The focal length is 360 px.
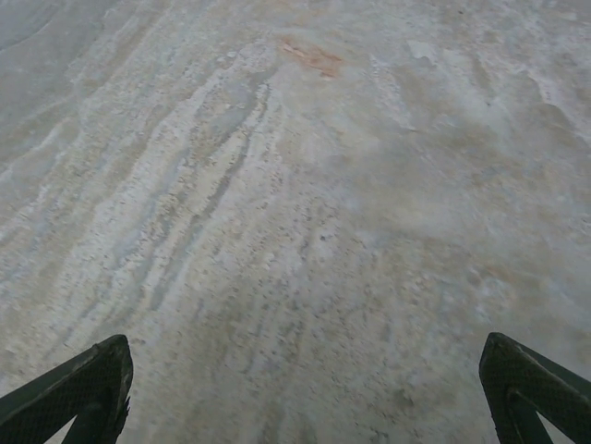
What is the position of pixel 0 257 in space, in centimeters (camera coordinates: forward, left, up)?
(15.8, 13.2, -1.5)

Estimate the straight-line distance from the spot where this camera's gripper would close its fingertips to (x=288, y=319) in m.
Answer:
0.034

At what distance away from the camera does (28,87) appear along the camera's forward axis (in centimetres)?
22.8

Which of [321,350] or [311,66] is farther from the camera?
[311,66]

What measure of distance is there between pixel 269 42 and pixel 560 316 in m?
0.205

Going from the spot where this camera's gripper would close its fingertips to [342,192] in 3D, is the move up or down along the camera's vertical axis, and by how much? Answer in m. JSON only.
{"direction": "up", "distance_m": 0.047}

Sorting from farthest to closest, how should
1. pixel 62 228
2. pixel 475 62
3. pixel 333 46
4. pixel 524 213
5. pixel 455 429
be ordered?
pixel 333 46 → pixel 475 62 → pixel 62 228 → pixel 524 213 → pixel 455 429

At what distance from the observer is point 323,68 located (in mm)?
202

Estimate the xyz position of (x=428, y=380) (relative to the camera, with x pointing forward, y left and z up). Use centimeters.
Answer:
(11.2, -4.1, -4.9)

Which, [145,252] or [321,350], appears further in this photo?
[145,252]

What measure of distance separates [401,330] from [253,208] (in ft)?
0.252

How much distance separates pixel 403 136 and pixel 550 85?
0.261 feet

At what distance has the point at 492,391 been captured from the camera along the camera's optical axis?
89mm

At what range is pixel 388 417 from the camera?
108mm

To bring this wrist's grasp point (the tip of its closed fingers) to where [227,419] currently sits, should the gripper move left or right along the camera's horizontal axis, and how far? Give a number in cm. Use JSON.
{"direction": "left", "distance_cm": 2.5}

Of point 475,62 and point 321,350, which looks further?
point 475,62

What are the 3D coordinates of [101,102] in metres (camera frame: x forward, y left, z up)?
(0.210, 0.116, 0.071)

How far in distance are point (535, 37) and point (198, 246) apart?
0.685 ft

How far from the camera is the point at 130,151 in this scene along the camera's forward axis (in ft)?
0.605

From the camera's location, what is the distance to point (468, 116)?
0.170 metres

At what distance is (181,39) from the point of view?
0.237 metres

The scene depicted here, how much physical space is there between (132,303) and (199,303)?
0.027 m

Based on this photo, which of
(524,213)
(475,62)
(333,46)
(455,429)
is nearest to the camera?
(455,429)

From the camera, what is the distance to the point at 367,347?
120 millimetres

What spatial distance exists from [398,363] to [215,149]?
0.126 meters

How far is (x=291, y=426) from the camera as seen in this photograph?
11.0cm

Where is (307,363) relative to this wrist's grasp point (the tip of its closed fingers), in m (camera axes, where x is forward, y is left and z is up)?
(0.024, -0.001, -0.012)
